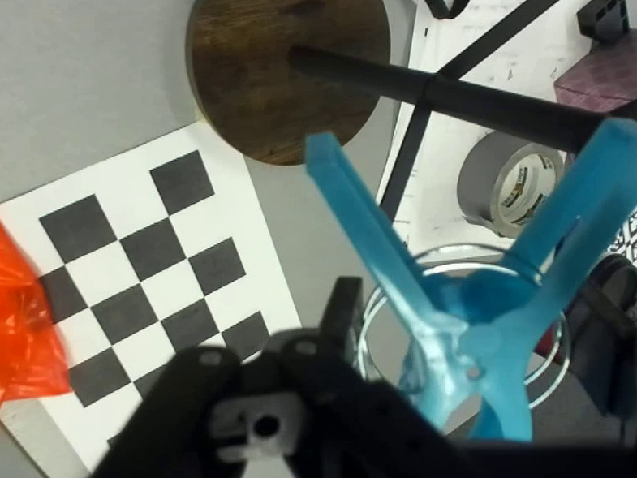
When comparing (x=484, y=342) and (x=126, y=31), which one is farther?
(x=126, y=31)

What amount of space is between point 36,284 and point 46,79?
0.139 metres

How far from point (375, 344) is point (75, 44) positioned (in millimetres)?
395

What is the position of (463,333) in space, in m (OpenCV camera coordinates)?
(0.037, 0.024, 0.152)

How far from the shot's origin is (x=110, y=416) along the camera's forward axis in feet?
1.634

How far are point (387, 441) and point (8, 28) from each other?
0.374 m

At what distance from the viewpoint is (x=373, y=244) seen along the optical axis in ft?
0.496

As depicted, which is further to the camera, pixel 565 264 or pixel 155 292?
pixel 155 292

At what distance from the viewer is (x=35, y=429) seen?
470 mm

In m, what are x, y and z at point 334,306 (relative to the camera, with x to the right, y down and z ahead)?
(0.004, 0.016, 0.142)

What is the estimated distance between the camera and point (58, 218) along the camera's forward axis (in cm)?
42.1

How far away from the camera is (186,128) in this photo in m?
0.441

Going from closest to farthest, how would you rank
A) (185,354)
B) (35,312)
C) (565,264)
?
(185,354)
(565,264)
(35,312)

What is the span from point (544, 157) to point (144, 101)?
37.8cm

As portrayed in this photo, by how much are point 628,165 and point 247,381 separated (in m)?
0.101

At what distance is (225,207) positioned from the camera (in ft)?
1.579

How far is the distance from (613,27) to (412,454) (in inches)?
25.19

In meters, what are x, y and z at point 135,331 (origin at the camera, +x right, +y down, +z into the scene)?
(-0.145, 0.074, 0.482)

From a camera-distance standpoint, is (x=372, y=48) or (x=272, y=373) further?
(x=372, y=48)

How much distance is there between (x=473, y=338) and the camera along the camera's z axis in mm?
152

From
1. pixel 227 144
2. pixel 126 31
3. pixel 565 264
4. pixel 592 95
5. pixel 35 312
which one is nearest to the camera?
pixel 565 264

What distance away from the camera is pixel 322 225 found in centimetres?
53.4

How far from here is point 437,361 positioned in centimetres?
15.4
